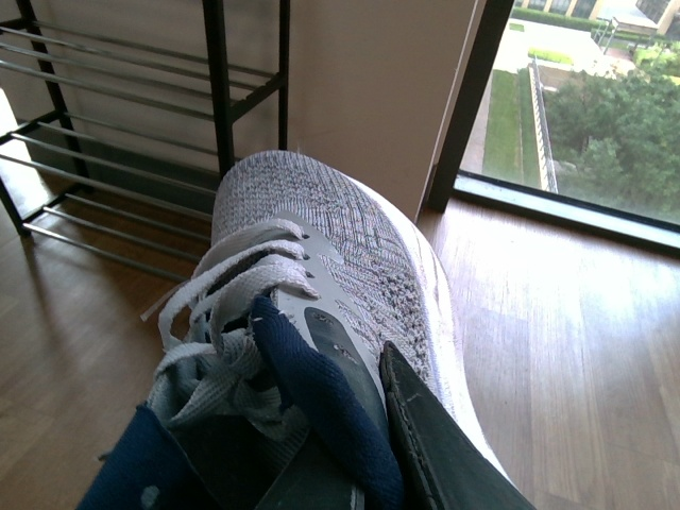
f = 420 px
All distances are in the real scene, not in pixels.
I'd like to know the distance between the spot at (317,248) and the spot at (197,431). No need to be exact.
Answer:
7 cm
Which one is less deep in the scene, the spot at (276,204) or the spot at (306,276)?
Answer:
The spot at (306,276)
Check whether the distance from the camera to the spot at (197,431) is below 20 cm.
Answer:
Yes
Give the 3D distance separating the spot at (661,471) and the spot at (276,204). No need to be exact.
Answer:
82 cm
For my depth test, please say which of the spot at (420,381) and the spot at (317,248) is the farther object.
Answer:
The spot at (317,248)
camera to the spot at (661,471) longer than camera to the spot at (560,255)?
Answer:
No
Roughly how far is the spot at (306,276) from the spot at (420,381) in the actual scene? No need to be exact.
Answer:
4 cm
